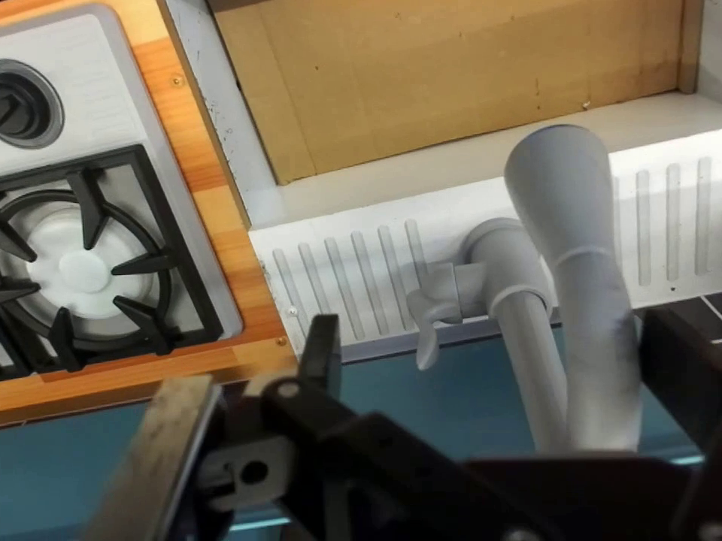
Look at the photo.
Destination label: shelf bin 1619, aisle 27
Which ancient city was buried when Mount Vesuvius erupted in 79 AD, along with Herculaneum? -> Pompeii
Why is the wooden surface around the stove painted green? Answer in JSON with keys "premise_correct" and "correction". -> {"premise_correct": false, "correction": "The wood around the stove is not green; it is an orange-brown wood colour."}
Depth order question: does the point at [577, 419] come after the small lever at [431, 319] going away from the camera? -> No
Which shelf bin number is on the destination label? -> Shelf bin 1619
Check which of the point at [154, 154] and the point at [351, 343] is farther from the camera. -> The point at [351, 343]
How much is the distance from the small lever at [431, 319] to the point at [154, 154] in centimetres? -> 19.2 cm
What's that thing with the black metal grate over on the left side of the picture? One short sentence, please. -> It is a stove burner.
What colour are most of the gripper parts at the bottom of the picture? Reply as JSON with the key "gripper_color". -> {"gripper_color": "black"}
